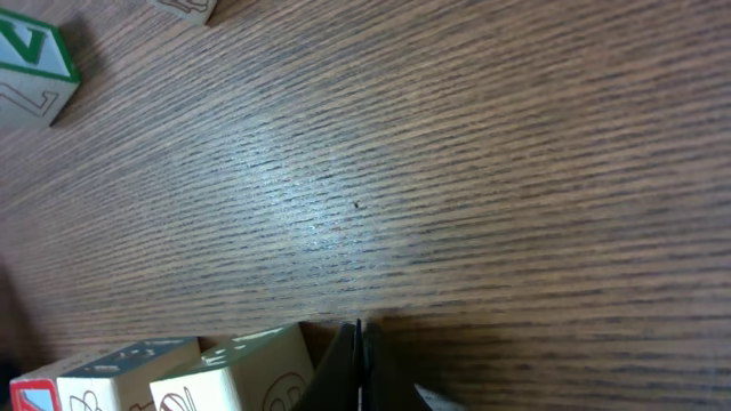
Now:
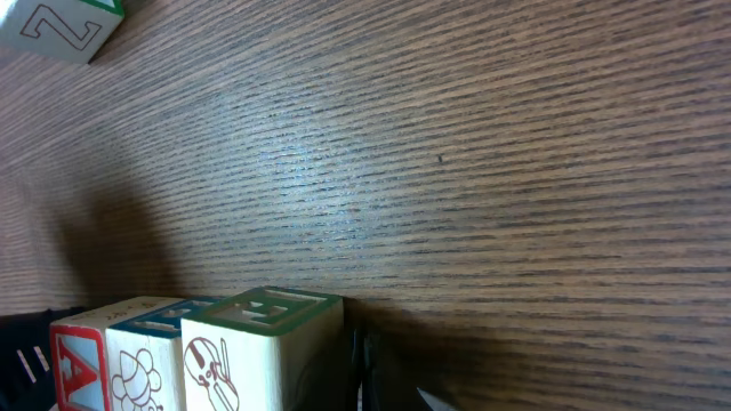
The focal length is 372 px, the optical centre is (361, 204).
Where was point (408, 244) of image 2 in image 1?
[337, 283]
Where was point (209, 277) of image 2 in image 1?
[171, 321]
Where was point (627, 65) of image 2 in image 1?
[497, 119]
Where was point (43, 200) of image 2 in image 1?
[16, 255]
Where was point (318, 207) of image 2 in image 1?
[259, 252]
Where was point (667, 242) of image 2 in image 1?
[544, 270]
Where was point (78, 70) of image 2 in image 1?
[41, 132]
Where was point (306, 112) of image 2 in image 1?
[243, 167]
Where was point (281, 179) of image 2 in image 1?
[226, 228]
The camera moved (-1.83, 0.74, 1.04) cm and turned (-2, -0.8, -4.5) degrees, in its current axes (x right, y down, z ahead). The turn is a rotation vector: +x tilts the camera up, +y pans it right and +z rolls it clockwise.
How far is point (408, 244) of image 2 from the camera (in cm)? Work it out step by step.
Match in image 1: (337, 283)
Lens distortion: small
Without the rotation = (337, 283) rotated by (2, 0.8, 4.5) degrees = (337, 268)
Disparity in x = 337 - 408 = -71 px
Pixels from centre = 337 - 361 = -24 px
Depth = (focal length × move right - pixels from centre × move ahead) / disparity = (372 × (-1.83) - (-24) × 1.04) / (-71) = (-680.76 - (-24.96)) / (-71) = -655.8 / (-71) = 9.2 cm
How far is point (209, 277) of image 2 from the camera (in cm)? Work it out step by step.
Match in image 1: (171, 321)
Lens distortion: small
Without the rotation = (171, 321) rotated by (2, 0.8, 4.5) degrees = (171, 291)
Disparity in x = 171 - 209 = -38 px
Pixels from centre = 171 - 361 = -190 px
Depth = (focal length × move right - pixels from centre × move ahead) / disparity = (372 × (-1.83) - (-190) × 1.04) / (-38) = (-680.76 - (-197.6)) / (-38) = -483.16 / (-38) = 12.7 cm
